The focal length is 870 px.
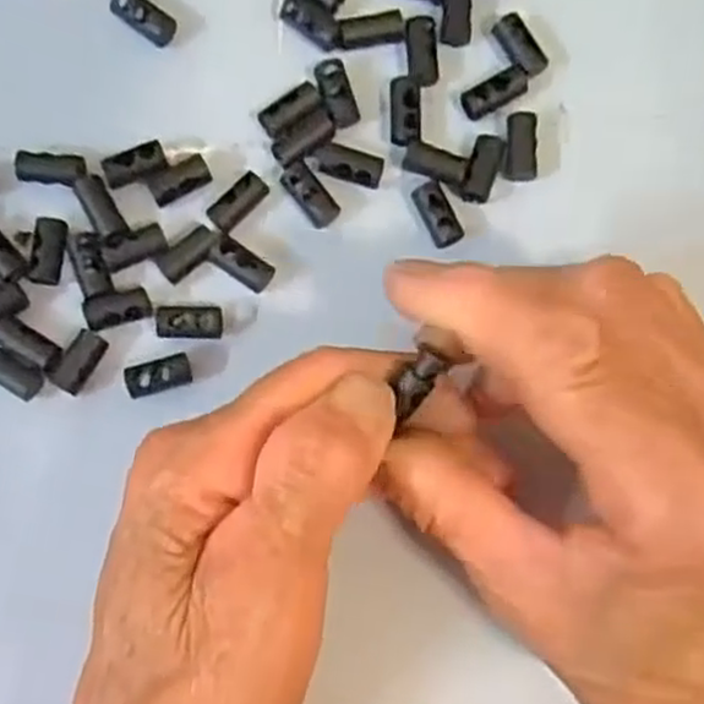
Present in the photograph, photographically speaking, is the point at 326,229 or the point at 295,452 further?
the point at 326,229

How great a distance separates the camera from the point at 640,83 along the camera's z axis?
10.41 inches

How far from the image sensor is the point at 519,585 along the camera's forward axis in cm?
19.0

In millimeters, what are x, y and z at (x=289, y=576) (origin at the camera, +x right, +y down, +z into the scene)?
(-12, 45, 169)

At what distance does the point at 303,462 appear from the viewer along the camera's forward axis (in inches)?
6.90

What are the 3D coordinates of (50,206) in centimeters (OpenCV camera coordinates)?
(-8.5, -4.1, 24.9)

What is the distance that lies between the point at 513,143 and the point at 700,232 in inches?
2.39

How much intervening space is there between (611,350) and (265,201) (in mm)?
120

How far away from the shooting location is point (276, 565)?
0.554 ft

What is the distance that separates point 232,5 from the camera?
26.5 centimetres

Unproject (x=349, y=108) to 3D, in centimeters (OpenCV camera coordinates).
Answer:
(-0.1, -6.9, 25.5)

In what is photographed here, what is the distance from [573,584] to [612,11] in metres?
0.175

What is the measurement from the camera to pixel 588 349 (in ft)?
0.548

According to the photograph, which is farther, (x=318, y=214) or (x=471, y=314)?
(x=318, y=214)

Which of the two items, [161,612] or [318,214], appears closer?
[161,612]

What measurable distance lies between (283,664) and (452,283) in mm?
85

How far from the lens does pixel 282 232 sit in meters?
0.254

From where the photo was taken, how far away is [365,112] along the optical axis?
257 mm

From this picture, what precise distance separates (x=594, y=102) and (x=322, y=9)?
0.276ft

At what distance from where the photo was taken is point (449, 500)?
0.635ft

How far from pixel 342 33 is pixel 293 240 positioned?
0.196 ft
